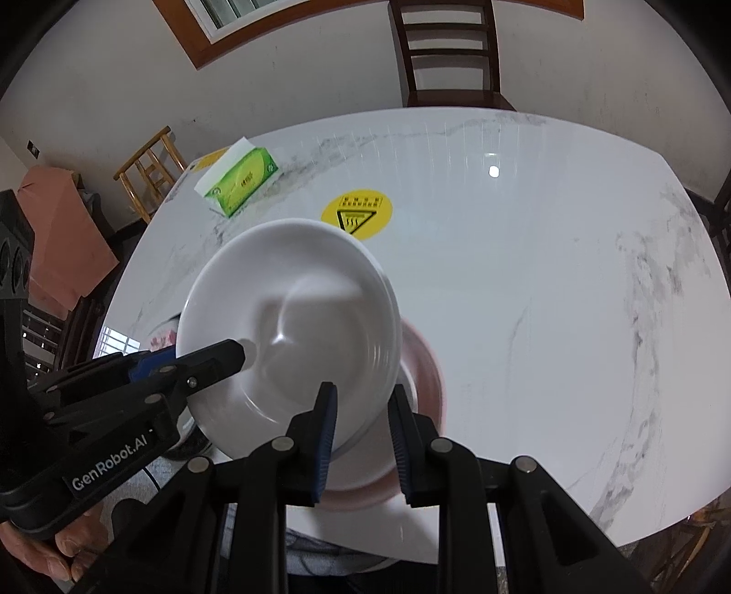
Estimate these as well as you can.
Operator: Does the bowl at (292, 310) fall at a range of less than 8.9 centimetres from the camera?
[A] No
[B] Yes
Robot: [A] No
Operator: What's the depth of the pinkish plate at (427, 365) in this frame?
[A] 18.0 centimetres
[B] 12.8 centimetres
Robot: [A] 18.0 centimetres
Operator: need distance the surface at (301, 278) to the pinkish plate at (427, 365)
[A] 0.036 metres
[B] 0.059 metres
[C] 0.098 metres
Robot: [C] 0.098 metres
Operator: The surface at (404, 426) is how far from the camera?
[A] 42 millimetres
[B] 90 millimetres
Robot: [B] 90 millimetres
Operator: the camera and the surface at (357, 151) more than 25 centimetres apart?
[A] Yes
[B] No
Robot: [A] Yes
